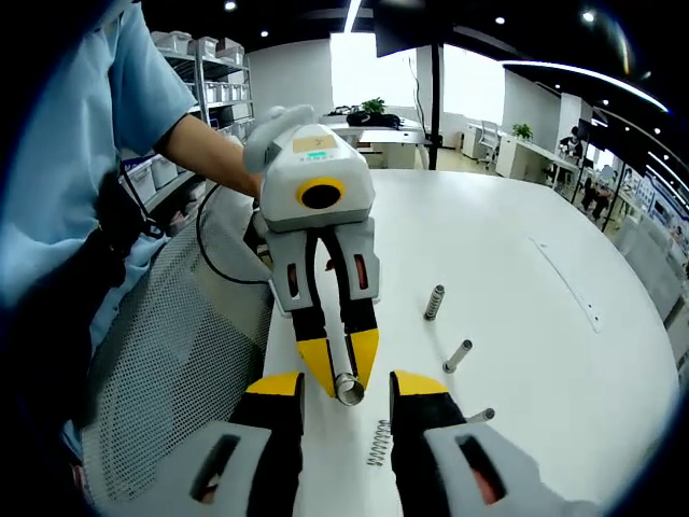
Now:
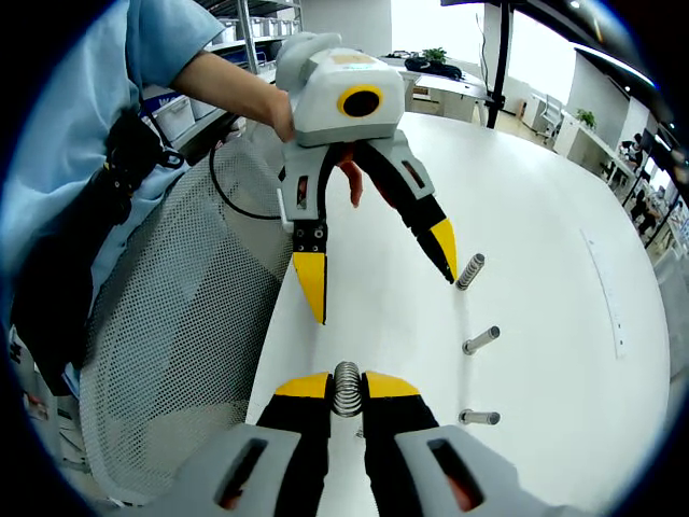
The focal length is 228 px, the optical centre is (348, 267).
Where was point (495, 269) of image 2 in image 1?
[457, 296]
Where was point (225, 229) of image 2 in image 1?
[206, 299]
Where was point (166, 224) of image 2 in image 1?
[154, 292]
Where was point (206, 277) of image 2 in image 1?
[196, 342]
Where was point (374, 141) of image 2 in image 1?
moved
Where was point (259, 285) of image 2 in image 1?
[244, 352]
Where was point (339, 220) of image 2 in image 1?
hidden
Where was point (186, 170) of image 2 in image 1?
[167, 241]
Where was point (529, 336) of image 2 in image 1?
[502, 343]
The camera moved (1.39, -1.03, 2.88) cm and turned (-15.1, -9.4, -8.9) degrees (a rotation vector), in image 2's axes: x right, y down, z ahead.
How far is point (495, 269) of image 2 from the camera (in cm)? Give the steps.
Match in image 1: (457, 296)
Lens distortion: too large to triangulate
Estimated depth ≈ 26.1 cm
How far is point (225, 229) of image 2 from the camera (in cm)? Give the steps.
Match in image 1: (206, 299)
Lens distortion: too large to triangulate
Estimated depth ≈ 24.0 cm
